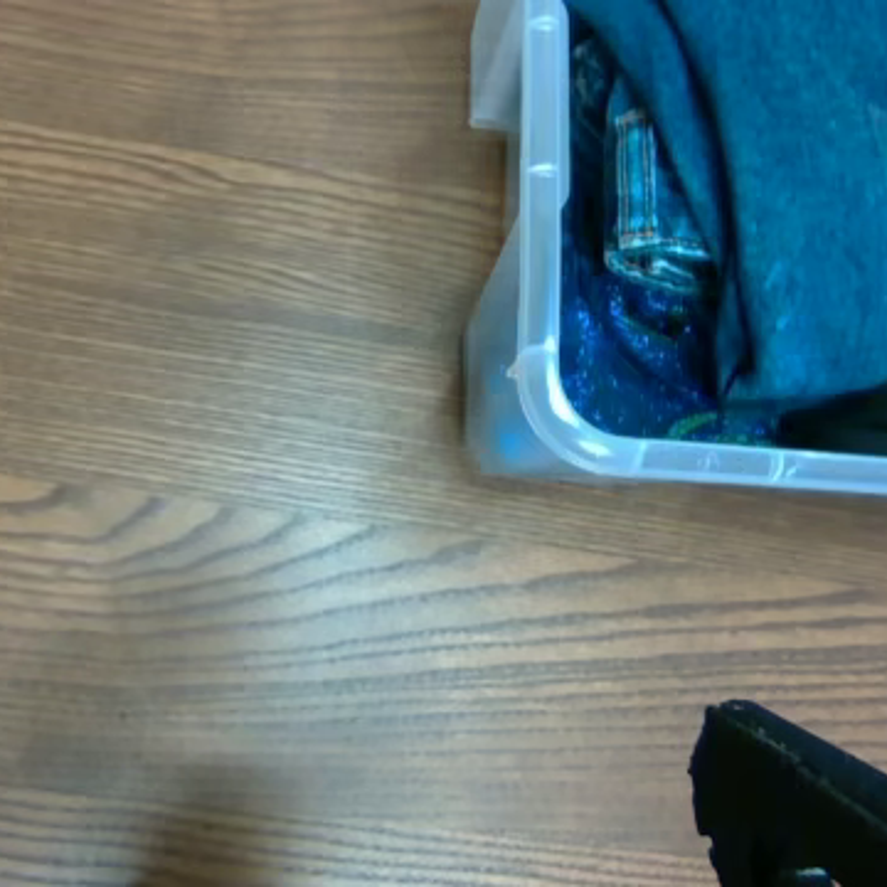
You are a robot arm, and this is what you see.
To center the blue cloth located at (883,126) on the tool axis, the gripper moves 18.0 centimetres to the right and 5.2 centimetres up.
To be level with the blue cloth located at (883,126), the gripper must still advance 20.4 centimetres.
